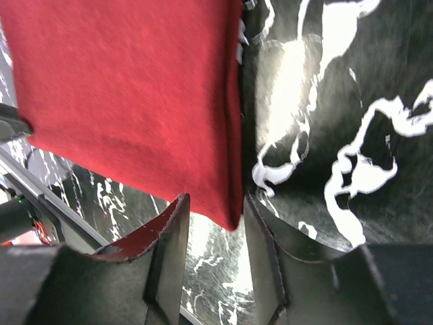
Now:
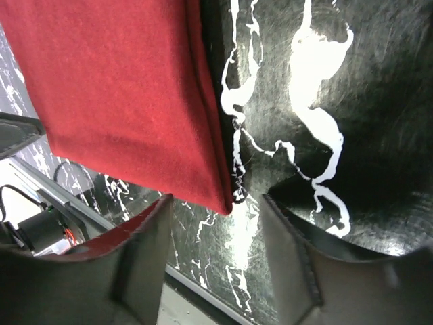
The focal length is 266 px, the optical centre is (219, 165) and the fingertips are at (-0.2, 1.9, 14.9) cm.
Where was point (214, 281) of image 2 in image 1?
[203, 310]
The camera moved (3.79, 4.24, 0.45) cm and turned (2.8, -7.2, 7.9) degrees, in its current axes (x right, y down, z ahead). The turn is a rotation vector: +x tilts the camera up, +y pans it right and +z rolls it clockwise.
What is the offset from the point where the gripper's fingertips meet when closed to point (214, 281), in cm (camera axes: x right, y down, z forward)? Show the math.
In image 1: (203, 310)
Lens distortion: small
Without the rotation = (203, 310) rotated by (-2.8, 7.2, -7.9) degrees = (258, 327)
Parallax in y = 327 - 281 = 46 px
Pixels from centre = 327 - 165 = 162 px
Depth = (focal length × move down - pixels from centre × move ahead) / parallax = (266 × 4.24 - 162 × 0.45) / 46 = (1127.84 - 72.9) / 46 = 1054.94 / 46 = 22.9 cm
Right of the camera = (x - centre x) × depth / focal length = (214 - 219) × 22.9 / 266 = -0.4 cm
Down from the camera = (y - centre y) × depth / focal length = (281 - 165) × 22.9 / 266 = 10.0 cm
From the fingertips = (right, down, depth) - fingertips = (-0.4, 10.0, 22.9) - (-0.2, 1.9, 14.9) = (-0.2, 8.1, 8.0) cm
Would the fingertips close on that exact spot? no
